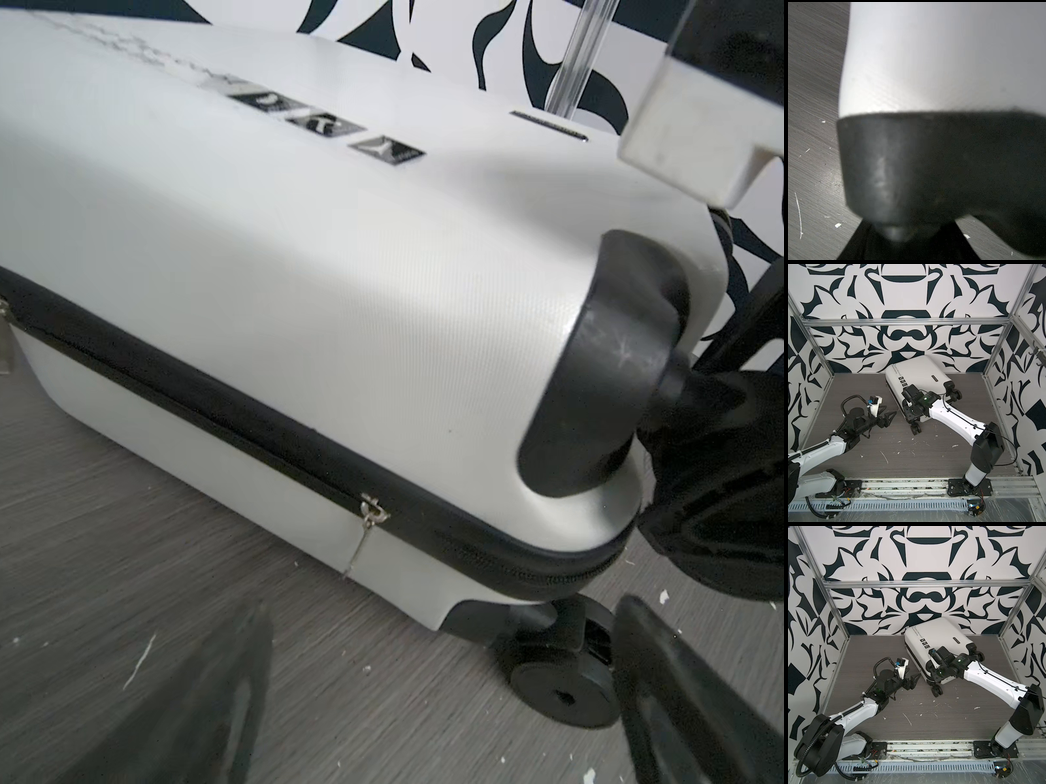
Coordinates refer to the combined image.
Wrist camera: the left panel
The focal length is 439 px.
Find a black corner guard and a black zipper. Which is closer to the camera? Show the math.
Black corner guard: at (594, 379), depth ≈ 12.3 cm
Black zipper: at (201, 400), depth ≈ 18.9 cm
Compare the depths: 12.3 < 18.9
Closer: black corner guard
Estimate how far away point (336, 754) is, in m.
0.214
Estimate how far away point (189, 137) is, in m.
0.149
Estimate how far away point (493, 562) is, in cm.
16.7
